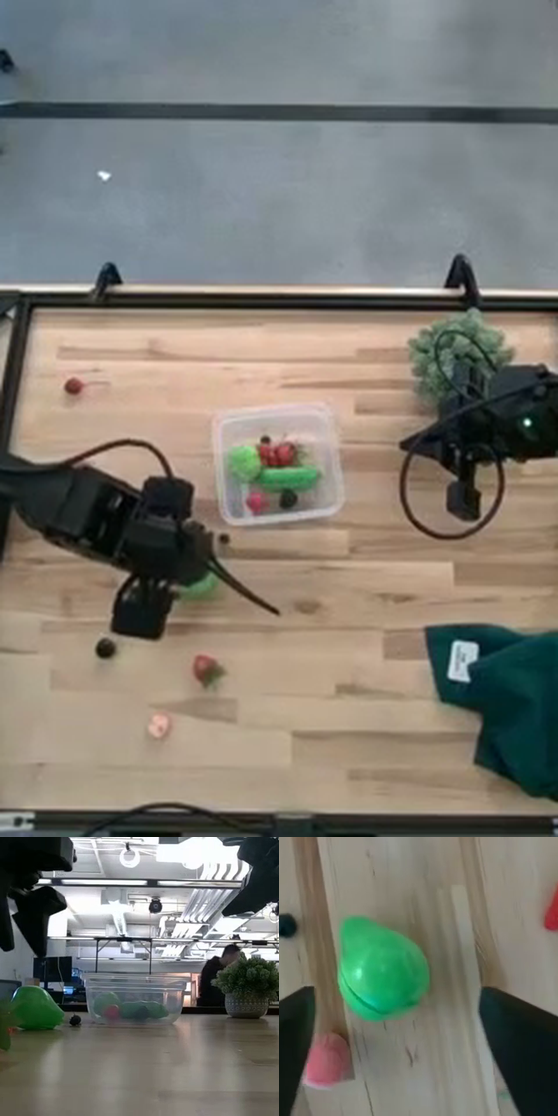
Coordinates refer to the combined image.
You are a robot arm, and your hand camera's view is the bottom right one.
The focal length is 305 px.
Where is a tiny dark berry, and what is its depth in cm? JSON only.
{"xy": [284, 925], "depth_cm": 19.0}
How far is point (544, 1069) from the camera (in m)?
0.073
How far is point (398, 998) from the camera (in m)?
0.151
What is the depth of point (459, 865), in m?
0.190
